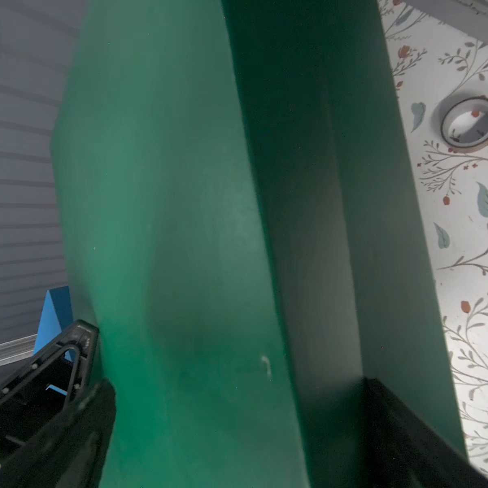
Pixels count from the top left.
Q: If I crop the image to keep only what lies right of the gripper, will the tape roll at column 468, row 122 still be in the crop?
A: yes
Q: Would the tape roll at column 468, row 122 get closer to the centre if the camera's view shifted left?
A: no
